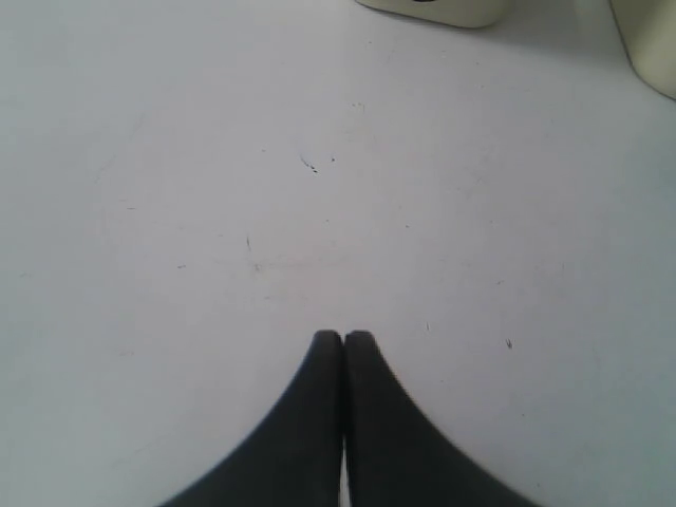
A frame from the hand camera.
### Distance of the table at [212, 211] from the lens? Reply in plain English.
Depth: 28.1 cm.

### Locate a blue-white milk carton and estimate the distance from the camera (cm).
I can't answer that: there isn't a blue-white milk carton in the photo.

